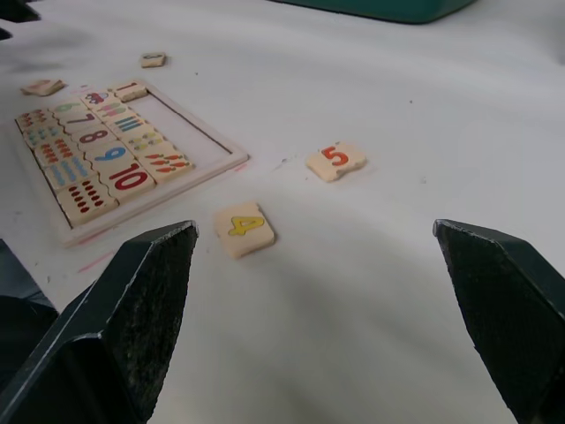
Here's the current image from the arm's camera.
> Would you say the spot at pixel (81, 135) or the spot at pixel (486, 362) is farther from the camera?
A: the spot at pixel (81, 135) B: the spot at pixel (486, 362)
A: the spot at pixel (81, 135)
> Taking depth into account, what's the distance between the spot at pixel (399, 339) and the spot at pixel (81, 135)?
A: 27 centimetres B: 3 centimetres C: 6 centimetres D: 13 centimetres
A: 27 centimetres
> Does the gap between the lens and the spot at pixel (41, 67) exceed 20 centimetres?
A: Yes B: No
A: Yes
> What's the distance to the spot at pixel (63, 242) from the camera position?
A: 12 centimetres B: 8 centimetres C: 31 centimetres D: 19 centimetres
D: 19 centimetres
